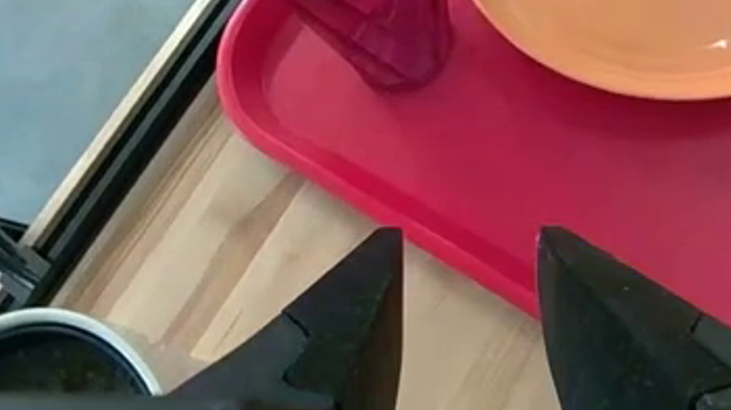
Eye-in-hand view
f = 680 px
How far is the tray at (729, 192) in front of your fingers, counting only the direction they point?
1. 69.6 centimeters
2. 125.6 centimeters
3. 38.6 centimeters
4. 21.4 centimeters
4.
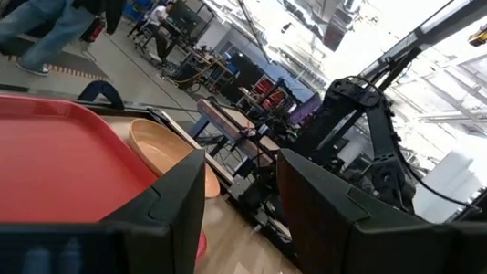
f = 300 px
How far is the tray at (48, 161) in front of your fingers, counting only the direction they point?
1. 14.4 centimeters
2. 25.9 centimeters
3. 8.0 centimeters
2.
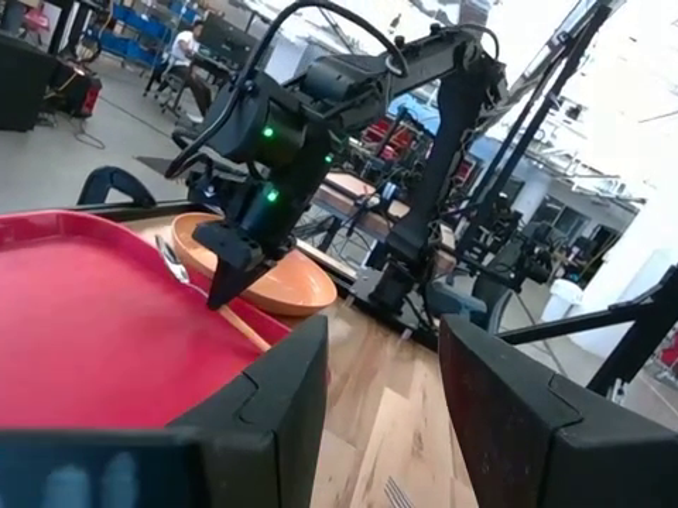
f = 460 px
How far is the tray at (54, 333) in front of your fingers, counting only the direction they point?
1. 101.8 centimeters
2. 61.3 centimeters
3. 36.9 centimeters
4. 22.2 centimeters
4.
